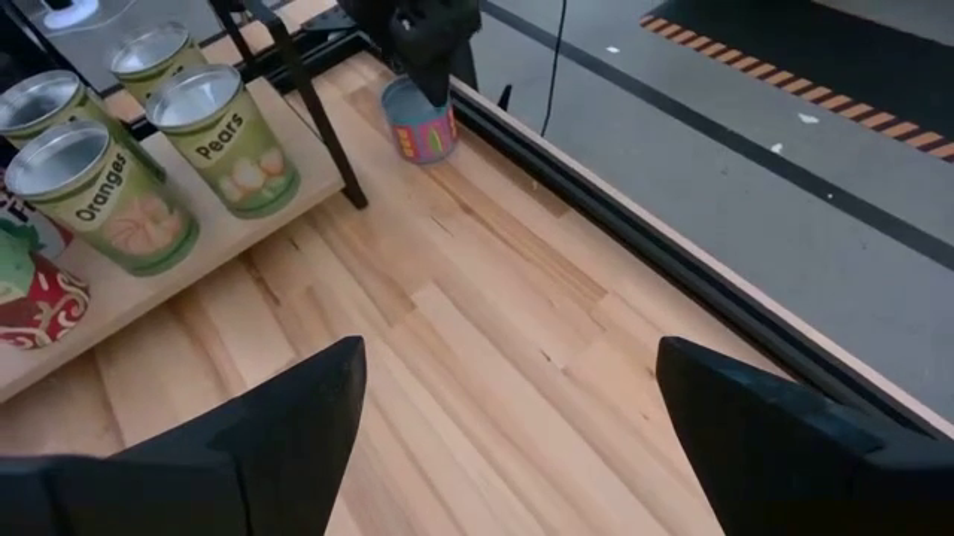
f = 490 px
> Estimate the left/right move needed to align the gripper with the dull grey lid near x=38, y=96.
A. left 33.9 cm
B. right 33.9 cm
A
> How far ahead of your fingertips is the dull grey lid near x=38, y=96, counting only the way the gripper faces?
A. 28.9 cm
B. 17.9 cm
A
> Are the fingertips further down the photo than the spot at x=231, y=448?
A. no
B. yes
A
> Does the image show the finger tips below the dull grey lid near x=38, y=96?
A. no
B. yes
B
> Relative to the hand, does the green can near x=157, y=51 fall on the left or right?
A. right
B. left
B
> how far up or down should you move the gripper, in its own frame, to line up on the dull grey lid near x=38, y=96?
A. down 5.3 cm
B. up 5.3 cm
B
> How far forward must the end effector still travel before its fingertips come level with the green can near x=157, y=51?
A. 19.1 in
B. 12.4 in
B
